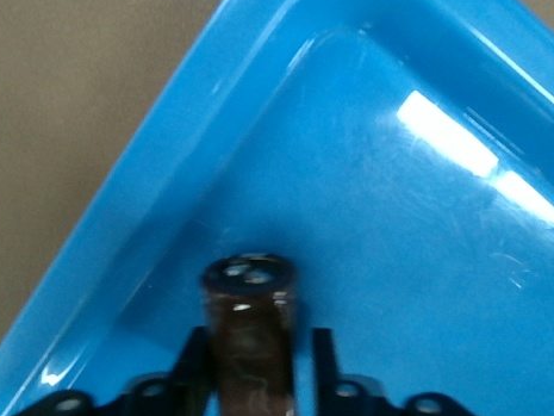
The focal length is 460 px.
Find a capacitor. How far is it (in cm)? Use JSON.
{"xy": [251, 364], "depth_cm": 13.7}
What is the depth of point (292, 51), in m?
0.131
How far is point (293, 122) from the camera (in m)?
0.142
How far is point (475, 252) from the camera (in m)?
0.158
